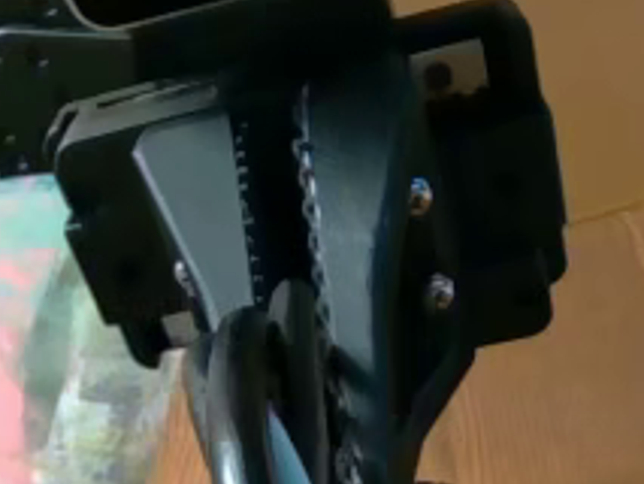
Q1. Guess how far point (x=591, y=376) is from the lens.
A1. 0.748 m

Q2. Is point (x=89, y=319) nearer to the point the photo was taken from than point (x=530, y=189)?
A2. no

Q3. How far away does point (x=261, y=143) sit from the point where this was shot?
A3. 0.180 m

Q4. Tell me how far into the scene point (x=25, y=352) sits, measured from the camera.
A4. 1.069 m

